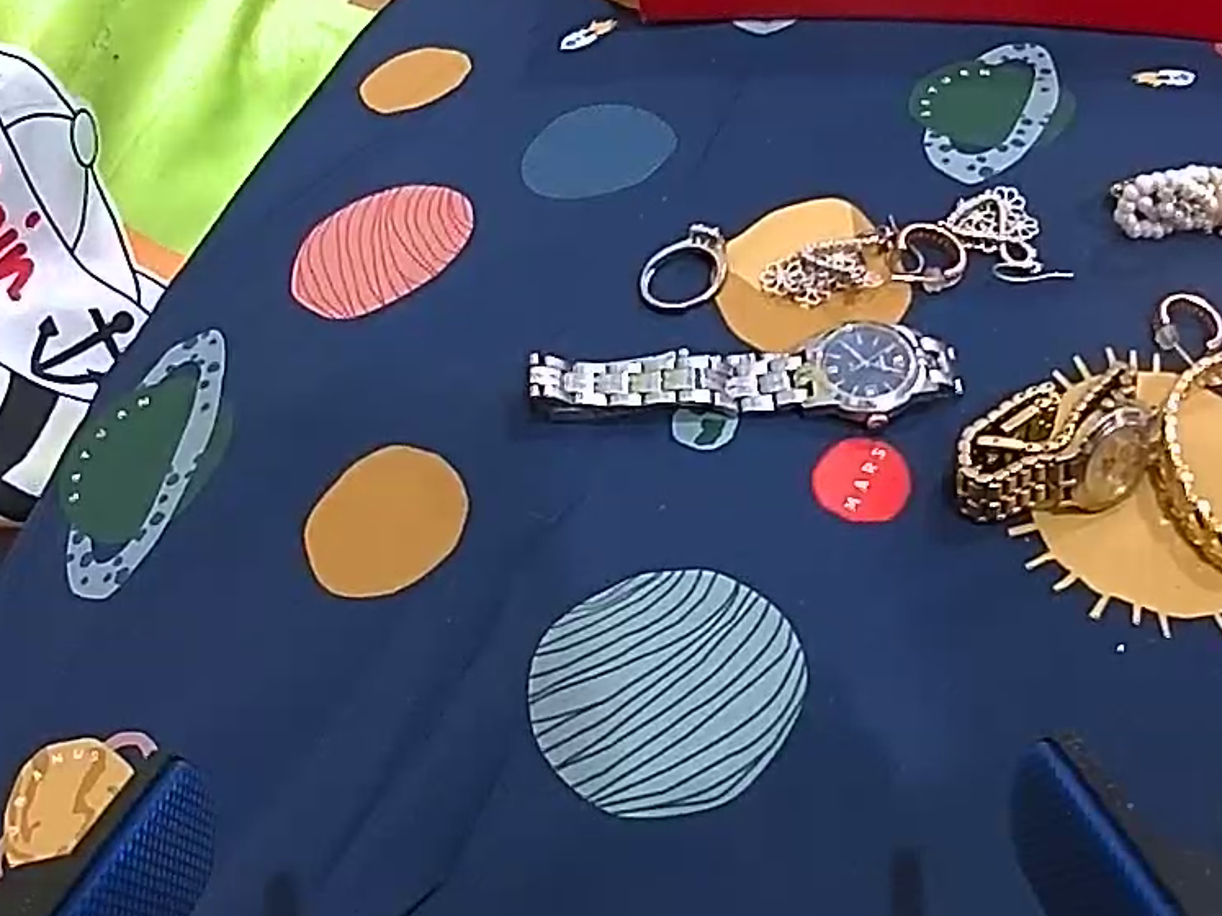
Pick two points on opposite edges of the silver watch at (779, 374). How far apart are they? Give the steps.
Physical span ≈ 8.8 cm
Opposite edges: (529, 374), (957, 374)
Apparent span = 957 - 529 = 428 px
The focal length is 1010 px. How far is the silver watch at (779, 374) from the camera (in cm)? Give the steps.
Distance = focal length · physical span / apparent span = 1010 · 8.8 / 428 = 20.8 cm
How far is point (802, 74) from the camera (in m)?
0.267
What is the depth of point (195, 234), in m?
0.320
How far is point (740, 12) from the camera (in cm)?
28.2
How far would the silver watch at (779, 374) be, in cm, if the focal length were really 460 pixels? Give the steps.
Distance = focal length · physical span / apparent span = 460 · 8.8 / 428 = 9.5 cm
